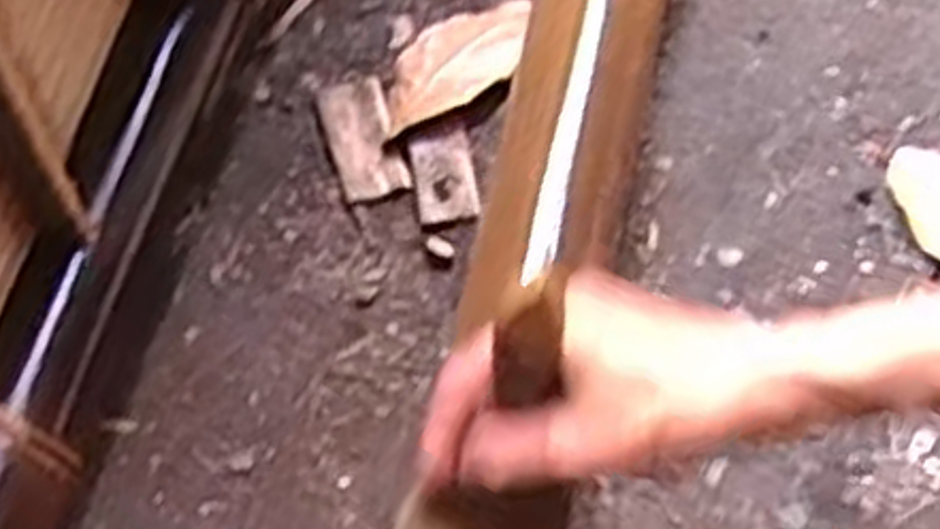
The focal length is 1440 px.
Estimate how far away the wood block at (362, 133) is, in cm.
79.5
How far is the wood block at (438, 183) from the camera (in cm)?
77.8
